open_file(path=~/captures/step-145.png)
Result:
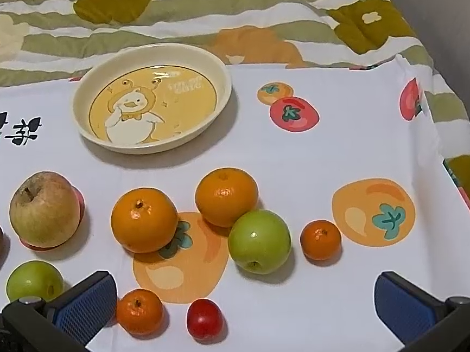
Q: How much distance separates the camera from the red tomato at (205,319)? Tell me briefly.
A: Somewhere near 30.7cm.
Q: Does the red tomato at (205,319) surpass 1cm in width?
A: Yes
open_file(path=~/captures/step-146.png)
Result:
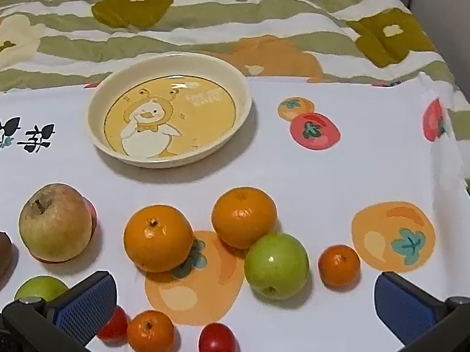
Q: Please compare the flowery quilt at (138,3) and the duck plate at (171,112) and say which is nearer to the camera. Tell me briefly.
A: the duck plate
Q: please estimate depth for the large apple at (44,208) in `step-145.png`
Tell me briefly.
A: 33.5cm from the camera.
